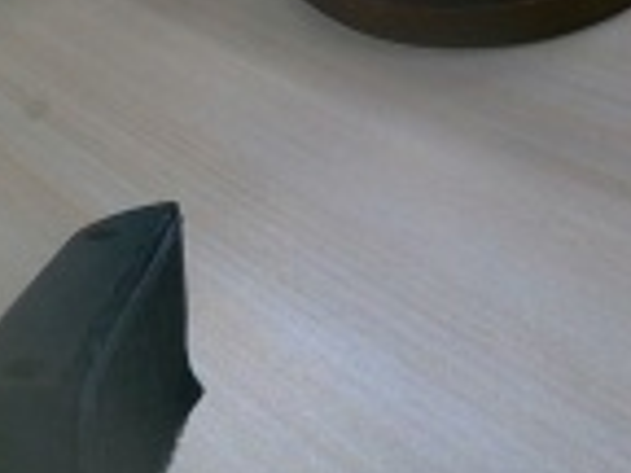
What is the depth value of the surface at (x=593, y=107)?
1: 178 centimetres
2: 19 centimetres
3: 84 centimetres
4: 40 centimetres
2

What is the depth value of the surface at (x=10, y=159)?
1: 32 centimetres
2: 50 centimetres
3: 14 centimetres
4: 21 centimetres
4

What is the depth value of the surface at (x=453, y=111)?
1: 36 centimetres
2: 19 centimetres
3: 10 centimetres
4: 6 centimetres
2

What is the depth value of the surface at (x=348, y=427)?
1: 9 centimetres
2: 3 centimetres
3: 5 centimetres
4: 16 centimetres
4

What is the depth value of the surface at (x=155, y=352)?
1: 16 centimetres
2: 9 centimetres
2

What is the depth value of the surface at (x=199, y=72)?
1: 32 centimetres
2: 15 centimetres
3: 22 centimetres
3

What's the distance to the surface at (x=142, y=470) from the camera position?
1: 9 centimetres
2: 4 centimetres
1

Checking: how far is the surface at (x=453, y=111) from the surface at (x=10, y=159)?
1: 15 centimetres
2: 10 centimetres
2

